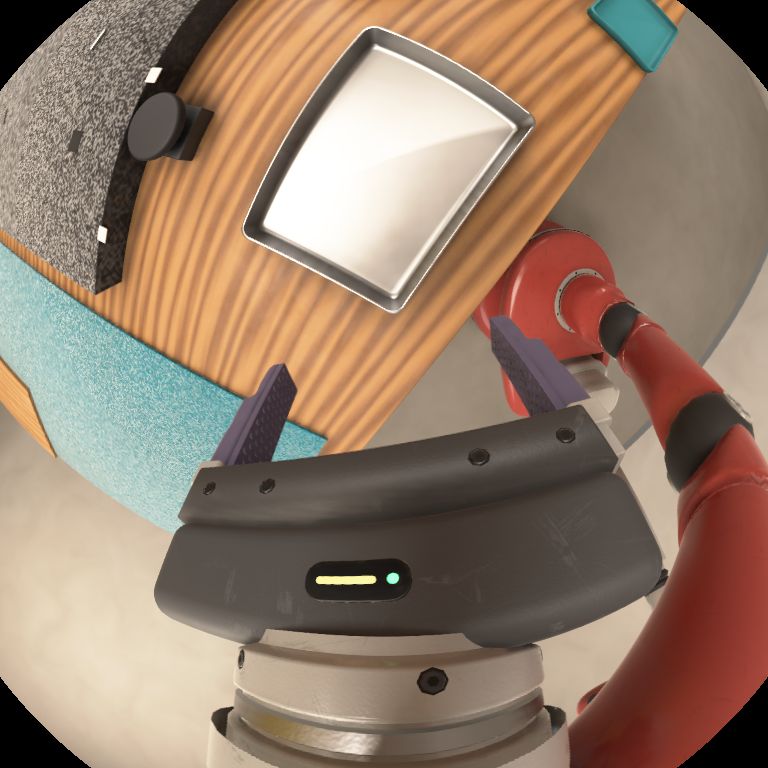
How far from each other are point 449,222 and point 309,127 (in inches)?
6.01

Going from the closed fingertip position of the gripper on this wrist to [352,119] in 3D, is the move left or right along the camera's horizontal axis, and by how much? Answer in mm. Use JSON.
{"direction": "left", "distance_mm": 28}

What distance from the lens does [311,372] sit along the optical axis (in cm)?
32.5

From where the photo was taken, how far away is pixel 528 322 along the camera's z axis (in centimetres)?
61.4

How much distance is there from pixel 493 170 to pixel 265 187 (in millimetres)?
189

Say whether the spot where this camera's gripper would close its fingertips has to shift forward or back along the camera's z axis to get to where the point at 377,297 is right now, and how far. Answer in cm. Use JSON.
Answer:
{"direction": "forward", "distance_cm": 10.1}

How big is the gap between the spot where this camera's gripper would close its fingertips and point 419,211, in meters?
0.156

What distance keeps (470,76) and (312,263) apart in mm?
215

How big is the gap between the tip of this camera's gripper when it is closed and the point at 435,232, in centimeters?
15.2

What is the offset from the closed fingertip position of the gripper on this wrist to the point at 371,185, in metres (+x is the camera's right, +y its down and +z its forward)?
(-0.012, -0.156, 0.059)

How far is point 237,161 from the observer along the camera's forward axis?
7.56 inches

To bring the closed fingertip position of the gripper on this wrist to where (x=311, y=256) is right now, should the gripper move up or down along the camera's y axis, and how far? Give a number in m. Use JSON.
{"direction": "up", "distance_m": 0.102}

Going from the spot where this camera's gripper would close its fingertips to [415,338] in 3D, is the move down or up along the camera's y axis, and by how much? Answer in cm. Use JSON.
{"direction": "up", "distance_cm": 3.2}

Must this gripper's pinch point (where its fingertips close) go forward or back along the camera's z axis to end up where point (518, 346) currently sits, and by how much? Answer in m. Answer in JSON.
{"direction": "back", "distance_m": 0.041}

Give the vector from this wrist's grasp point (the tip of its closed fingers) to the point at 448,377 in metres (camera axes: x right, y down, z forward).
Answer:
(0.264, -0.012, 1.029)

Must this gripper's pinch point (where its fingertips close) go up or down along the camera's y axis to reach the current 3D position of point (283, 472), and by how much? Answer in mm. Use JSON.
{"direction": "down", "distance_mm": 37}

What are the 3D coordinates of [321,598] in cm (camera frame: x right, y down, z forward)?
(-1.1, 3.6, 3.9)

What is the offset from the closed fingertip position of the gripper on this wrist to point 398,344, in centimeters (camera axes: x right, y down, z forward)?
(1.4, -2.6, 15.1)

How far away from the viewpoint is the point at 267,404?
12.8 cm

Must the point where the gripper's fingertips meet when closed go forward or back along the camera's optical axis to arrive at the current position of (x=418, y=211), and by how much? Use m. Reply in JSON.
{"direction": "forward", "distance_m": 0.071}
